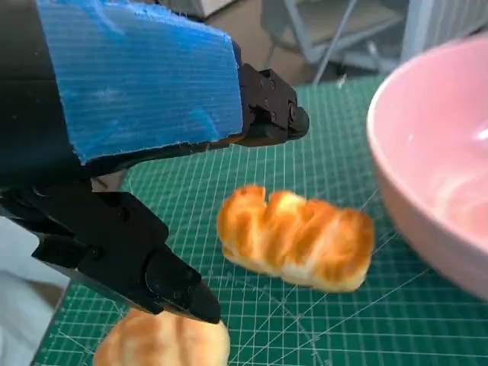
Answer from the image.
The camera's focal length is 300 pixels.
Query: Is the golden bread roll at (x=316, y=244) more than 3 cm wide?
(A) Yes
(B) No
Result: (A)
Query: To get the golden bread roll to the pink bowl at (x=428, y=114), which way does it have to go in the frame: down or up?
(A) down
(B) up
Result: (B)
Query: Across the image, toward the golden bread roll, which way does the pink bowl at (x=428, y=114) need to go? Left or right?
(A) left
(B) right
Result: (A)
